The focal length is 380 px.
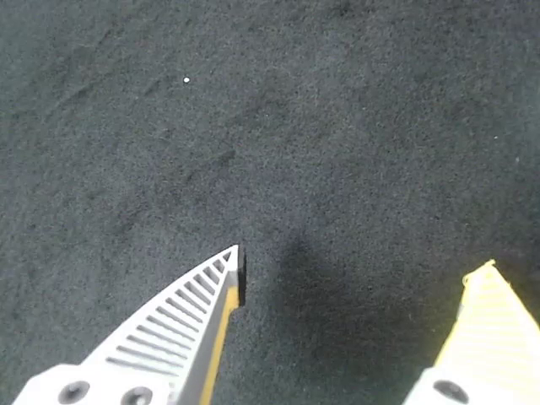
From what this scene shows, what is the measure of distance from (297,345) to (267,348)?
0.011 m

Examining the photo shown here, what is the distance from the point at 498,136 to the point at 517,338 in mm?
73

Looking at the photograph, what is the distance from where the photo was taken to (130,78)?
161 mm

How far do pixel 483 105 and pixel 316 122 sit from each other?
5.8cm

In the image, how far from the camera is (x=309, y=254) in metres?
0.139

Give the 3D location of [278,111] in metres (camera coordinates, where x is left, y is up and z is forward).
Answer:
(-0.007, 0.033, 0.148)

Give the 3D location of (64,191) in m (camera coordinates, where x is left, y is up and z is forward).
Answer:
(0.082, 0.002, 0.161)

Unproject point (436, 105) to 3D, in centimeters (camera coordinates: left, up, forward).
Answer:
(-6.2, 3.3, 13.7)

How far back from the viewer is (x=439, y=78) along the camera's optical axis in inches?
5.44

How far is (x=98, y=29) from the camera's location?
166 mm

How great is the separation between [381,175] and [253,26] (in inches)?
3.05

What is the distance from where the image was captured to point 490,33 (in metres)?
0.137

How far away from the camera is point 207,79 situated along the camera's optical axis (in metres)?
0.154

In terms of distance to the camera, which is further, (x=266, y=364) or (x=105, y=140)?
(x=105, y=140)

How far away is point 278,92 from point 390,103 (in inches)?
1.65

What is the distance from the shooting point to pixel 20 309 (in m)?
0.159

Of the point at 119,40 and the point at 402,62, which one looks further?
the point at 119,40

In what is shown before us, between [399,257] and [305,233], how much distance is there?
0.034m

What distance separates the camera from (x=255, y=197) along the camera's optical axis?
146 mm

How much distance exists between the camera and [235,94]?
15.2 centimetres
